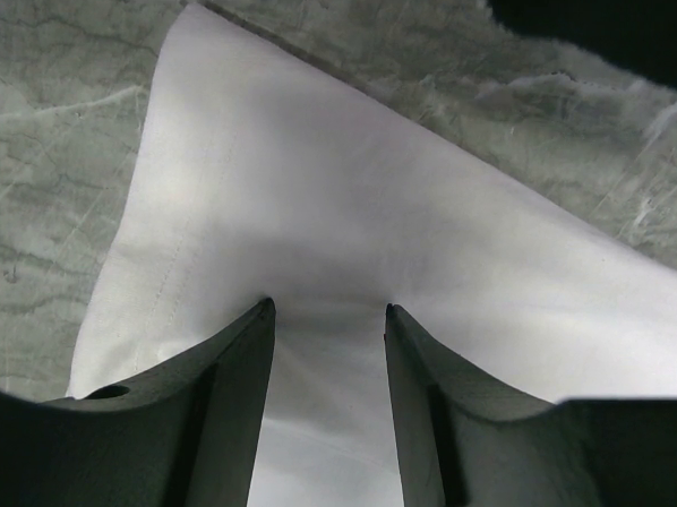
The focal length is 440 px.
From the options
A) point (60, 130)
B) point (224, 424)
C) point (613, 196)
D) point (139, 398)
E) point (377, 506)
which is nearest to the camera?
point (139, 398)

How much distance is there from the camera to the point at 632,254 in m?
0.16

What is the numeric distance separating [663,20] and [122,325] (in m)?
0.20

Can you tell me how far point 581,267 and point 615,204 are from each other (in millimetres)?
26

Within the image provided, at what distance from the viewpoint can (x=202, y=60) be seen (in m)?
0.13

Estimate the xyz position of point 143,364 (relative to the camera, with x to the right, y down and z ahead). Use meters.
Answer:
(-0.067, 0.038, 0.153)

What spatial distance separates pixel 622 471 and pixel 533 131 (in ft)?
0.45

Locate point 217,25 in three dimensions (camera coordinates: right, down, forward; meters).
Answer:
(-0.035, -0.067, 0.130)

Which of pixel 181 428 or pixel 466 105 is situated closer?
pixel 181 428

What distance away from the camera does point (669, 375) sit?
17.3cm

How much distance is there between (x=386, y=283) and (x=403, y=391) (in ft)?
0.18

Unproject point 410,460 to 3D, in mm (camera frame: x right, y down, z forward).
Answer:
(15, 43, 91)

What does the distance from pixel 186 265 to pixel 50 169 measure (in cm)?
4.9

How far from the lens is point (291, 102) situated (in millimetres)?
136

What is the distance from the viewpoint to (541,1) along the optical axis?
13.6 cm

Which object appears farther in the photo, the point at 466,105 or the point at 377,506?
the point at 377,506

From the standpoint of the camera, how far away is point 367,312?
156mm

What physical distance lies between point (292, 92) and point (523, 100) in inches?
2.95

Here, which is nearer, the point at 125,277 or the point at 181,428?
the point at 181,428

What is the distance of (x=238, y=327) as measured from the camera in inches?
4.65

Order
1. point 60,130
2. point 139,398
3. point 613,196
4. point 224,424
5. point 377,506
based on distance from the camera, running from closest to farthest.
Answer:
point 139,398 < point 224,424 < point 60,130 < point 613,196 < point 377,506

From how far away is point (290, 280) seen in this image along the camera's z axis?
0.494 ft

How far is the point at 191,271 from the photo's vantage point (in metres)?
0.15
